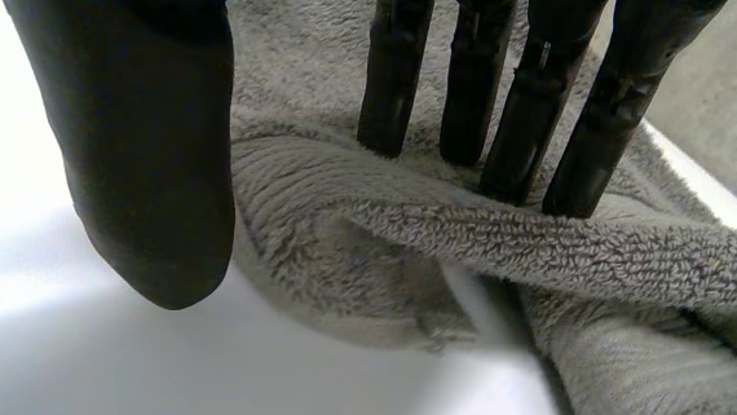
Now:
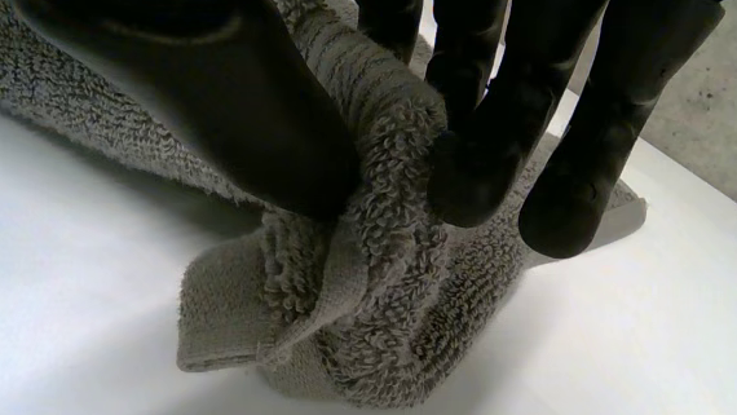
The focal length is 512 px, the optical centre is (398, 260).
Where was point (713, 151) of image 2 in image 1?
out of view
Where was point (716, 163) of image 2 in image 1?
out of view
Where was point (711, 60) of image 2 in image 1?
out of view
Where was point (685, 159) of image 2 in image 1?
out of view
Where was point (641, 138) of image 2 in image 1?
[714, 179]
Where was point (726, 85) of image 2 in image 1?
out of view
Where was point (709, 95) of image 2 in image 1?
out of view
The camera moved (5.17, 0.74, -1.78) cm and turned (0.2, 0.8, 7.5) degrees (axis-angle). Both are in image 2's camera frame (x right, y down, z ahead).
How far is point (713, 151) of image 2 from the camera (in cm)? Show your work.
Match in image 1: out of view, so can't triangulate
Estimated depth: about 58.7 cm
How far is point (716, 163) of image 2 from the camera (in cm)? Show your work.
Match in image 1: out of view, so can't triangulate
Estimated depth: about 58.9 cm
